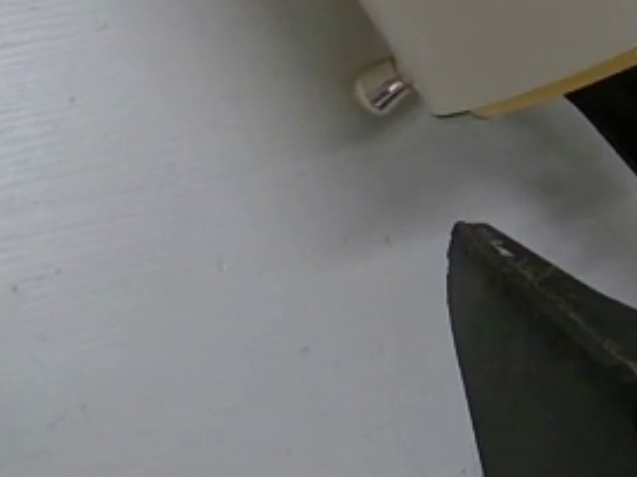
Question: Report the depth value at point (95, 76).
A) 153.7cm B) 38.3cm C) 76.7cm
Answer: B

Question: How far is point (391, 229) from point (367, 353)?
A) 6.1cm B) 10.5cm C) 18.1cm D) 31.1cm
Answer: A

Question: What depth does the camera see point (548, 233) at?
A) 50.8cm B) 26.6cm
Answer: A

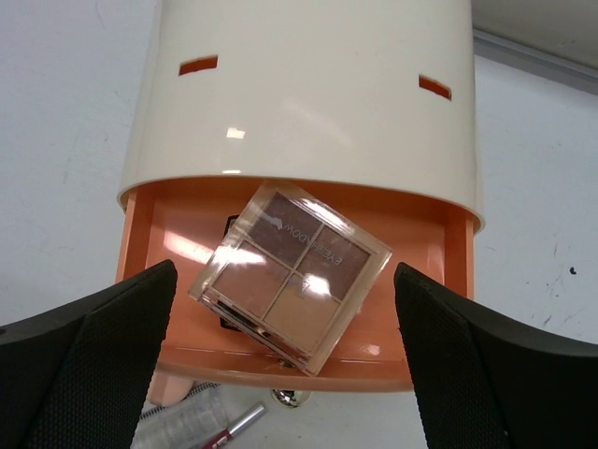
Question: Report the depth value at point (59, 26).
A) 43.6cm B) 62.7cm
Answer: A

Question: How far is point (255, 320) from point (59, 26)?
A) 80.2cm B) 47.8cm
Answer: B

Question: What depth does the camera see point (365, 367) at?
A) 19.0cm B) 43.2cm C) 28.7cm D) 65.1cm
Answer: A

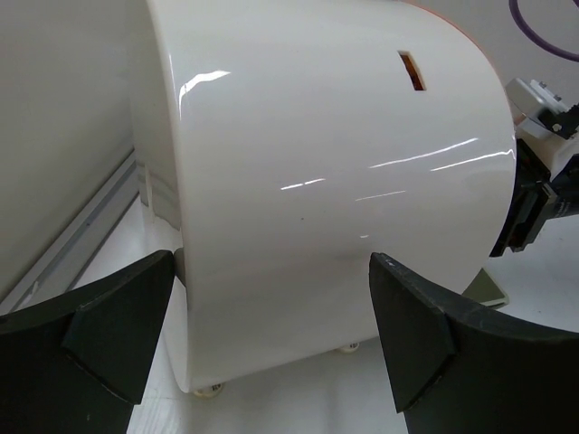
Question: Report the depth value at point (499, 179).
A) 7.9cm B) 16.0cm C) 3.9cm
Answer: B

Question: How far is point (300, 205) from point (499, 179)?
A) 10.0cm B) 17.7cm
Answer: A

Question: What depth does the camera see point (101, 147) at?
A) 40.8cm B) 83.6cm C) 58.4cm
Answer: A

